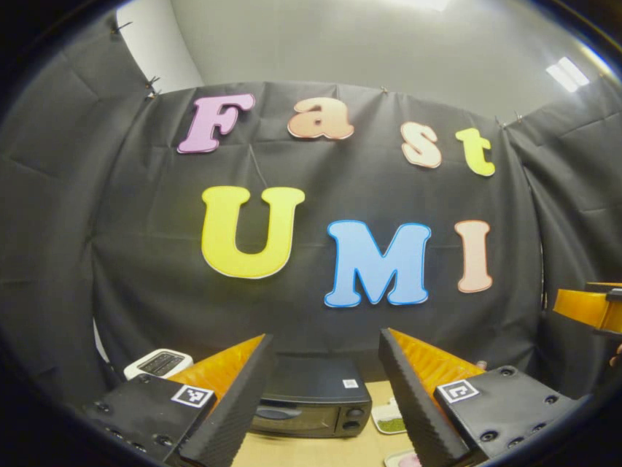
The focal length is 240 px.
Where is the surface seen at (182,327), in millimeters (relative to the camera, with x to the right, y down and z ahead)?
(-454, 376, 668)

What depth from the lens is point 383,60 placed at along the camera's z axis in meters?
1.43

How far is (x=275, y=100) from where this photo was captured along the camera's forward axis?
2.636 feet

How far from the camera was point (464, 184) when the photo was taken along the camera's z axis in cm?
77.2

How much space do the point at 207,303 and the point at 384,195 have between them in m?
0.72

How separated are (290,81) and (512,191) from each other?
1150 millimetres

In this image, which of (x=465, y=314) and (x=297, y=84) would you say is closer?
(x=465, y=314)

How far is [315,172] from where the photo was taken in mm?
764

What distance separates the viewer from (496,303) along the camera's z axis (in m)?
0.69

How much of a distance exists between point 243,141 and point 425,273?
84.2cm

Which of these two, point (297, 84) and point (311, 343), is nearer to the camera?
point (311, 343)

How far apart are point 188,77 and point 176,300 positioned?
90.39 inches

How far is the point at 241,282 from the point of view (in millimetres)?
698

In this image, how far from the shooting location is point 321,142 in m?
0.78

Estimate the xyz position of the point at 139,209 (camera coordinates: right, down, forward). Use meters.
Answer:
(-0.640, -0.097, 0.692)

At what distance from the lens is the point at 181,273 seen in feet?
2.25

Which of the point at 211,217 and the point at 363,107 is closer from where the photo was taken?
the point at 211,217

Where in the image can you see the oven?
(308, 411)
